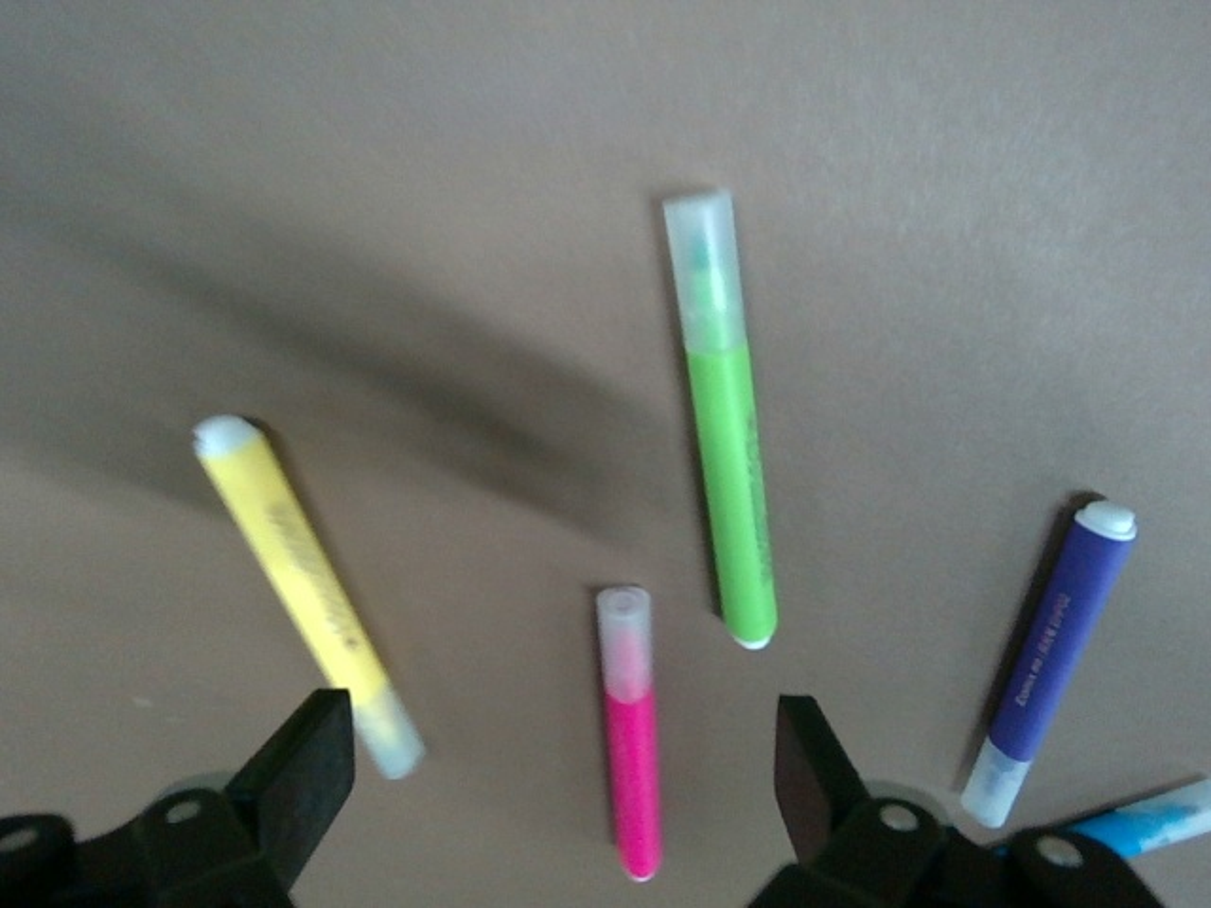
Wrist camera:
To push the purple marker at (1047,663) aside, should the gripper travel along the right or left part of the frame?
right
In a Ken Burns effect going from the blue marker at (1155,827) to the pink marker at (631,761), does the view drift right or left?
left
If I drag the pink marker at (631,761) straight away from the blue marker at (1155,827), which way does it move in the image, right or left?
left
If the green marker at (729,447) gets picked up only if it is not closer to the camera than the blue marker at (1155,827), does the green marker at (729,447) get picked up?
no
Where would you grab the purple marker at (1047,663), its right or left side, to pull it in toward the middle of the image?
left
If a vertical line is drawn on the image halfway between the yellow marker at (305,589) and the green marker at (729,447), is the yellow marker at (305,589) to its left or right?
left
